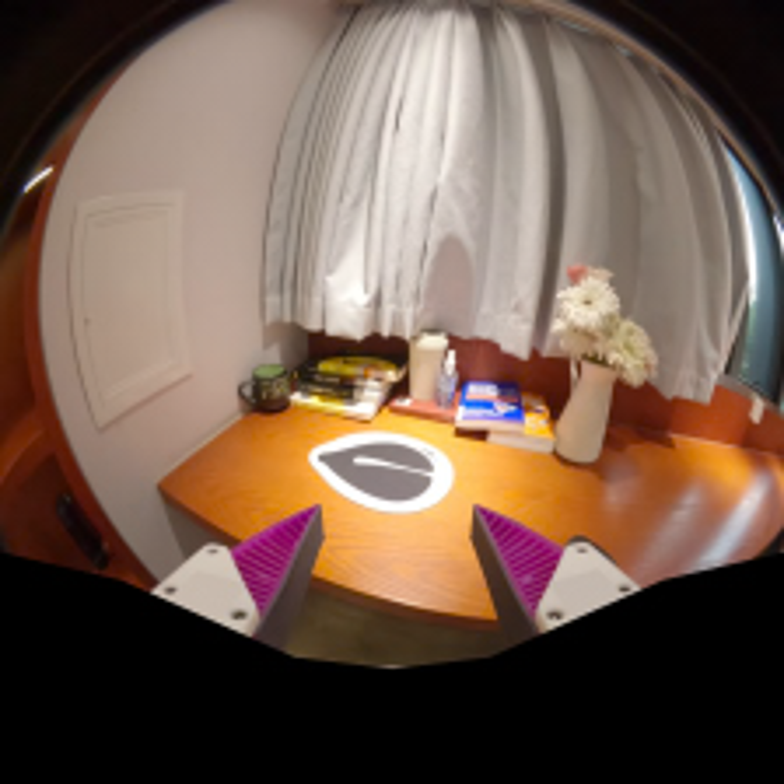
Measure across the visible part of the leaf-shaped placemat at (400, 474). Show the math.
Real span: about 25.1 cm
Endpoints: (312, 465), (451, 480)
Span in pixels = sqrt((451 - 312)^2 + (480 - 465)^2) = 140 px
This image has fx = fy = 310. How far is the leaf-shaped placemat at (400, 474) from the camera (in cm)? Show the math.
Depth = focal length * real span / span in pixels = 310 * 25.1 / 140 = 55.6 cm
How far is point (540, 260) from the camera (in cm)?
50.6
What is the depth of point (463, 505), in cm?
46.1
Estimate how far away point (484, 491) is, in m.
0.492
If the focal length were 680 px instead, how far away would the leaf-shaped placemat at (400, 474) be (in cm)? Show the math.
Depth = focal length * real span / span in pixels = 680 * 25.1 / 140 = 121.9 cm
